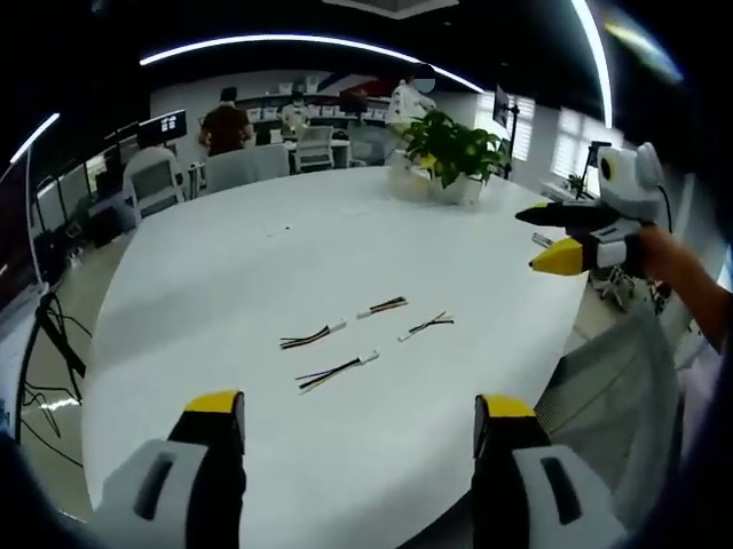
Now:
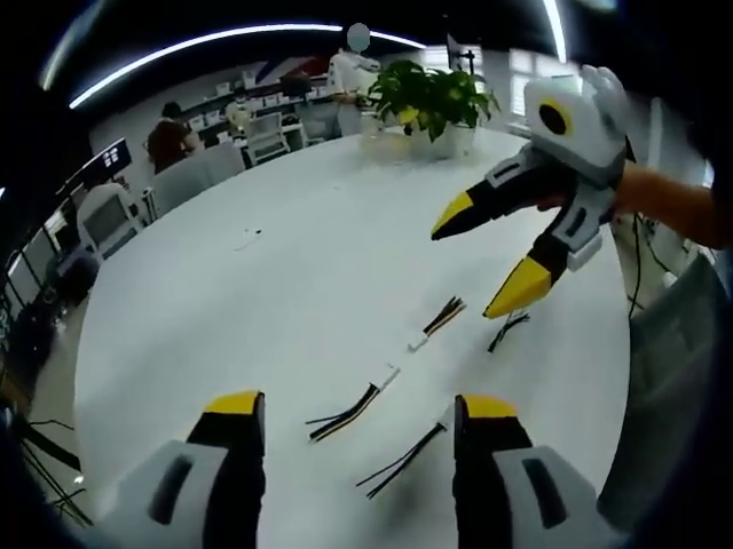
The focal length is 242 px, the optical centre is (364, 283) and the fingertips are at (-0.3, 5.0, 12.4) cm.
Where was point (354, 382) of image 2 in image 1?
[317, 322]
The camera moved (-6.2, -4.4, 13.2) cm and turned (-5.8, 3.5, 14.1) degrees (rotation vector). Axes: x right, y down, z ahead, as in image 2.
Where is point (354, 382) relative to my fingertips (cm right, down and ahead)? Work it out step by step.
In image 1: (317, 322)
Lens distortion: small
Corrected for the turn = (317, 322) rotated by (5.8, -3.5, -14.1) degrees = (310, 310)
Parallax in y = 310 - 382 = -72 px
Pixels from centre = 310 - 283 = 27 px
Depth = (focal length · move down - pixels from centre · move ahead) / parallax = (242 · (-4.4) - 27 · 13.2) / (-72) = (-1064.8 - 356.4) / (-72) = -1421.2 / (-72) = 19.7 cm
Right of the camera ≈ -0.9 cm
Down from the camera ≈ 8.5 cm
From the fingertips = (right, down, depth) - fingertips = (-0.9, 8.5, 19.7) - (-0.3, 5.0, 12.4) = (-0.6, 3.5, 7.3) cm
Between the fingers? no
